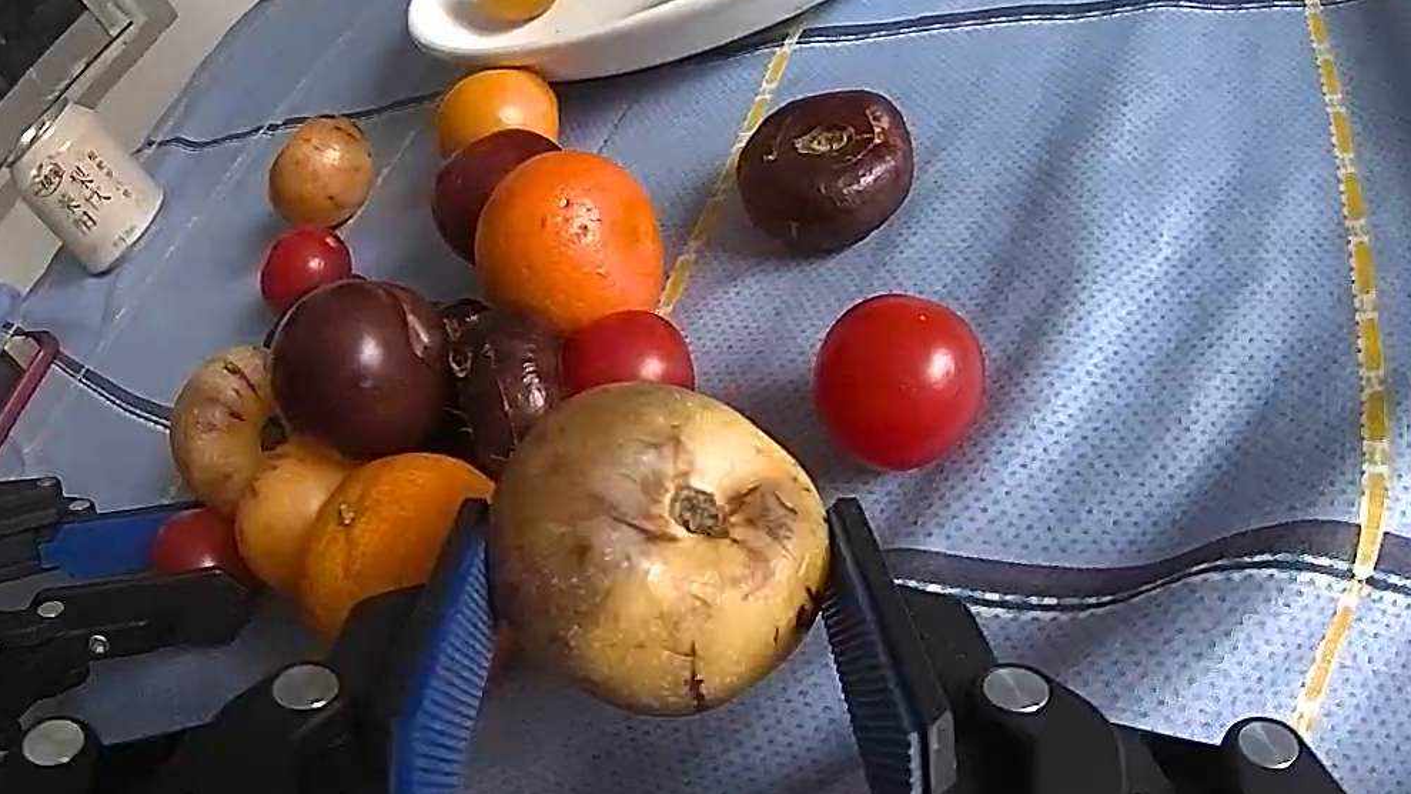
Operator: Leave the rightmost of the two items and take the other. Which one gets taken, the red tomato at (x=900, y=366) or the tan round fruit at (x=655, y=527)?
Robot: the tan round fruit
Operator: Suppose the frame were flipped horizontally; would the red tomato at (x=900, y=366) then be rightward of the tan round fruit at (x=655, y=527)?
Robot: no
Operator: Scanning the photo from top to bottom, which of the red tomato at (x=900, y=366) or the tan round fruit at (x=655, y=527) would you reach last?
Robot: the tan round fruit
